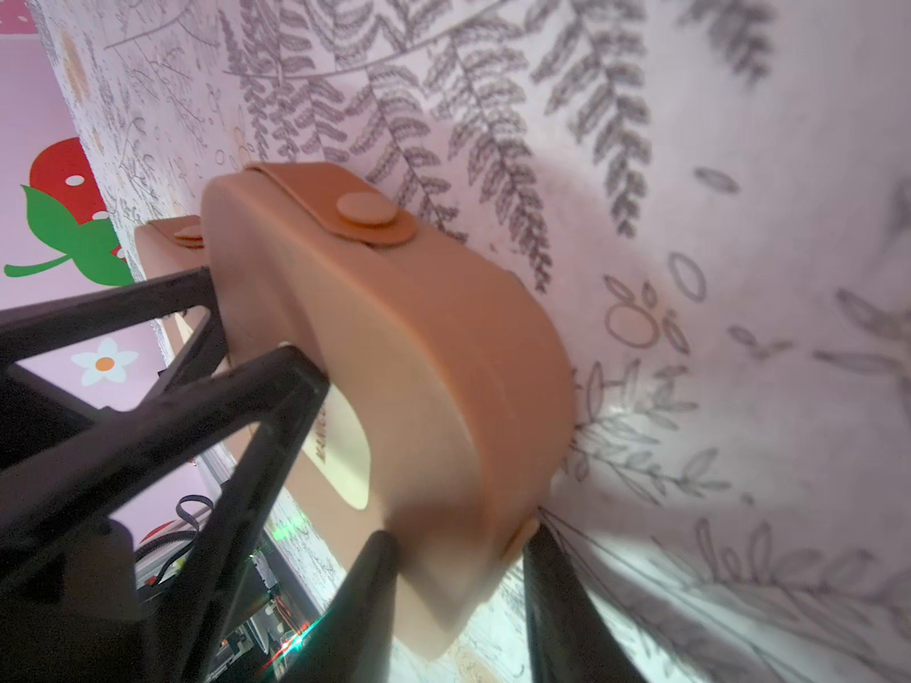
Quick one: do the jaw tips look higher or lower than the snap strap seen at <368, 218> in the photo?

Lower.

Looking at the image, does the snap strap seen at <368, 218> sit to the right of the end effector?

No.

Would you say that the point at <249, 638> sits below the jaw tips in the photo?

Yes.

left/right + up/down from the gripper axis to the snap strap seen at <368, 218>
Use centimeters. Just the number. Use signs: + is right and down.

-1.9, -7.3

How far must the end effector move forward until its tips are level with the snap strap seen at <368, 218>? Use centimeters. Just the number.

1.8

